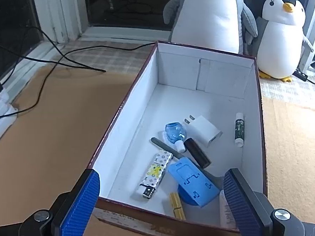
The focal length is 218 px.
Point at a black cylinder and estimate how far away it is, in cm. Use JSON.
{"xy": [197, 153], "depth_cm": 33.3}
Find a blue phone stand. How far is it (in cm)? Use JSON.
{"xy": [193, 184], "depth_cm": 28.7}
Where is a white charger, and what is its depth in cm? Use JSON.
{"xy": [203, 130], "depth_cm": 35.1}
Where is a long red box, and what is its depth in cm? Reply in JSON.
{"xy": [259, 113], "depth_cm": 27.7}
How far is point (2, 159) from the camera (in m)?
0.322
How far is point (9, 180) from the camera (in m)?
0.294
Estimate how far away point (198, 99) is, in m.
0.438
